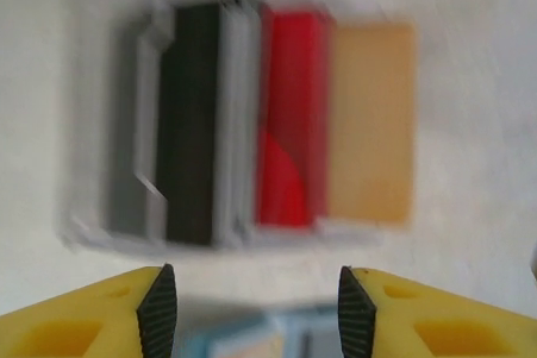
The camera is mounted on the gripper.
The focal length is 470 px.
> If I flick the tan-yellow card at column 372, row 127 sideways toward whichever left-or-right border of the image is farthest, does it go left or right?
(1) right
(2) left
2
> Which side of the tan-yellow card at column 372, row 127 do I put my fingers on to slide it closer to the gripper, right or left, in the camera view?
(1) right
(2) left
1
> In pixel coordinates, is x of the red card at column 291, row 121 minus x of the black card at column 193, row 137 positive or negative?
(1) negative
(2) positive
2
